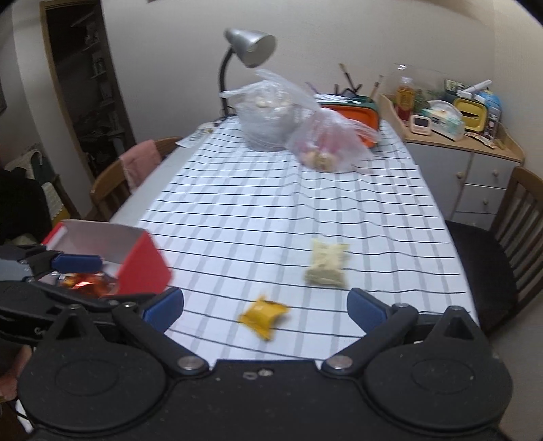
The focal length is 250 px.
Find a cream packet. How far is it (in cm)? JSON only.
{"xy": [326, 266], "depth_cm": 35.4}
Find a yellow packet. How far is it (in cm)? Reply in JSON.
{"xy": [263, 317], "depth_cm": 32.3}
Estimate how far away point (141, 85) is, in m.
1.00
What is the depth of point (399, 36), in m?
0.68
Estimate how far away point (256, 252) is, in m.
0.44
